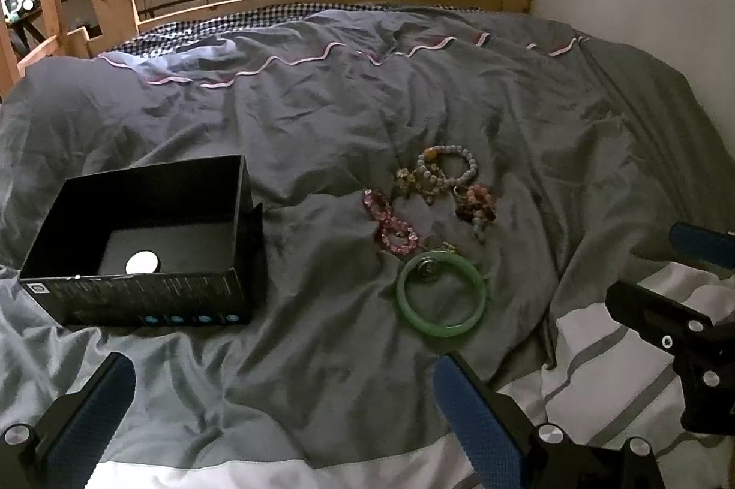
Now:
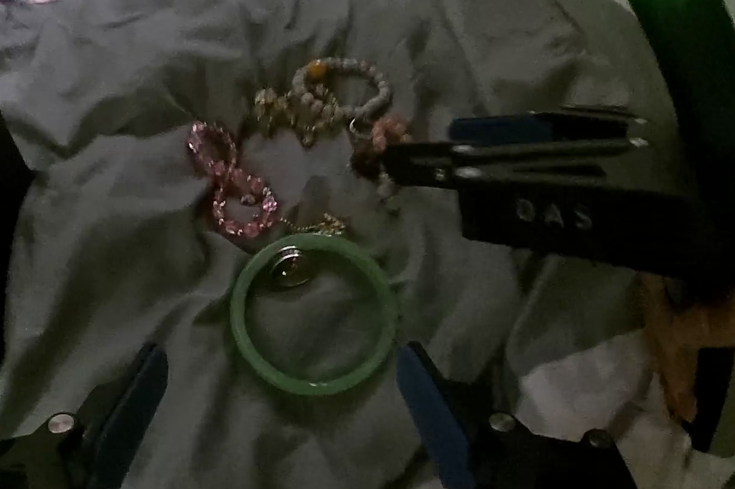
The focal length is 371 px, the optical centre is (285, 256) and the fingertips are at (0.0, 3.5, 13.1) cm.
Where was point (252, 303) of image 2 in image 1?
[408, 287]
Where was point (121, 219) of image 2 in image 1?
[340, 240]
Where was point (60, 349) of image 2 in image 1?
[304, 306]
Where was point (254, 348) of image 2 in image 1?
[411, 310]
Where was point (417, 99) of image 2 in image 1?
[495, 170]
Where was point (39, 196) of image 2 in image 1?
[278, 225]
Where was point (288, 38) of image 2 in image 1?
[410, 132]
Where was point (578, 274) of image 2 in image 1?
[593, 261]
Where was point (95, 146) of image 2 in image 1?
[309, 200]
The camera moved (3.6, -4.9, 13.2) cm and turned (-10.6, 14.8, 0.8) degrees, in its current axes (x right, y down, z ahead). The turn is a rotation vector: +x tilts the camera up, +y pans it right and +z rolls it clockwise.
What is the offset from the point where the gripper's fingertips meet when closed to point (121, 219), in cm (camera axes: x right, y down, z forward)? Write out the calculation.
Same point in image 1: (340, 240)
Lens distortion: too large to triangulate
Depth: about 14.6 cm
Right of the camera: about -7.0 cm
Down from the camera: about -1.6 cm
Offset = (right, down, depth) - fingertips = (-7.0, -1.6, 14.6) - (0.0, 3.5, 13.1) = (-7.0, -5.1, 1.5) cm
Between the fingers? no
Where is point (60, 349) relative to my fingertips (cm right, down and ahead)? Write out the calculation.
Same point in image 1: (304, 306)
Lens distortion: too large to triangulate
Depth: about 12.5 cm
Right of the camera: about -9.0 cm
Down from the camera: about 3.7 cm
Offset = (right, down, depth) - fingertips = (-9.0, 3.7, 12.5) - (0.0, 3.5, 13.1) = (-9.0, 0.2, -0.6) cm
Between the fingers? no
